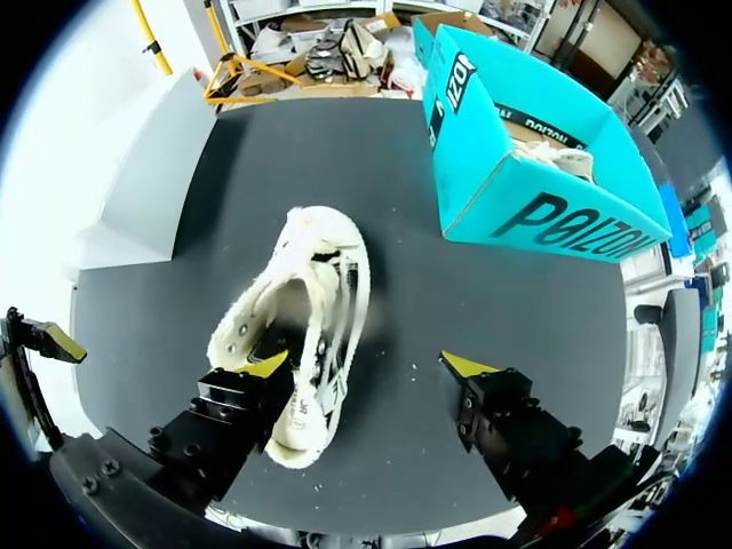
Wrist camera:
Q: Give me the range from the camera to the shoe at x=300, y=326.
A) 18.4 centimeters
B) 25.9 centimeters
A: A)
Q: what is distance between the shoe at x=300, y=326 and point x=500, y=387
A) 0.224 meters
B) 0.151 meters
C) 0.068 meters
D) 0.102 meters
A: B)
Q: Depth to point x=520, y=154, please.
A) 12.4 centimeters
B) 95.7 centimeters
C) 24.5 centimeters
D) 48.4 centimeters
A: A)
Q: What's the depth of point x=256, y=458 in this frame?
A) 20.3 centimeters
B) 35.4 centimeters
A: A)
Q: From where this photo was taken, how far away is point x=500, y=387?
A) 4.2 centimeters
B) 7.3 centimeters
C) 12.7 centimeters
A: B)
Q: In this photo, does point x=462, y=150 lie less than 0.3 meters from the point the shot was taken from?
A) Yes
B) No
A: A)
